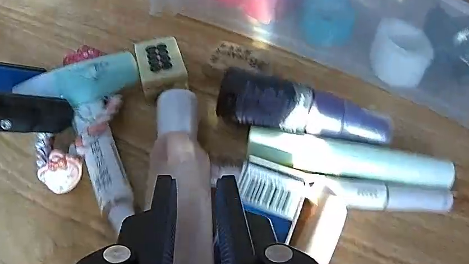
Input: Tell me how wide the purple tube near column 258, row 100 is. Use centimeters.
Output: 2.1 cm
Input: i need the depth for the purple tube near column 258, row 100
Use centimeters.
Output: 15.4 cm
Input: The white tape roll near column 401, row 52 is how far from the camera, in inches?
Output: 6.3 in
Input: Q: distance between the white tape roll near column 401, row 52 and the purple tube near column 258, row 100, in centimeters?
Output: 8.6 cm
